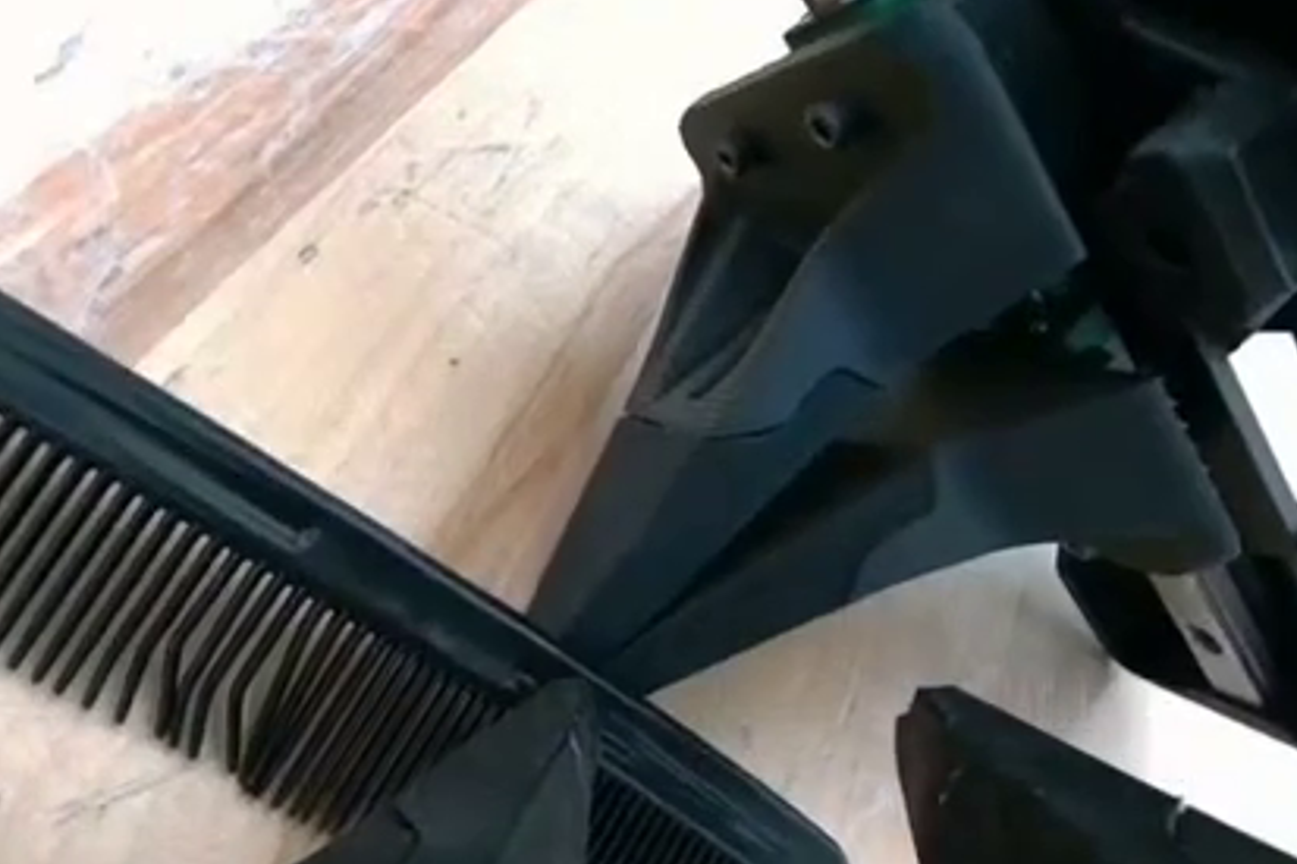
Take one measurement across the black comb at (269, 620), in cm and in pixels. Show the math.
Real size ≈ 3.0 cm
Endpoints: (198, 755), (333, 499)
Size in pixels = √((333 - 198)² + (755 - 499)²) = 289 px
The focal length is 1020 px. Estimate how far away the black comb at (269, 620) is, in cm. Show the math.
Depth = focal length · real size / size in pixels = 1020 · 3.0 / 289 = 10.6 cm
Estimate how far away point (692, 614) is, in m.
0.12
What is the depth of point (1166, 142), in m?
0.09
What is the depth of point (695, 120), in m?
0.12
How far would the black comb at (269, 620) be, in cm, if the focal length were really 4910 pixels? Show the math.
Depth = focal length · real size / size in pixels = 4910 · 3.0 / 289 = 51.0 cm
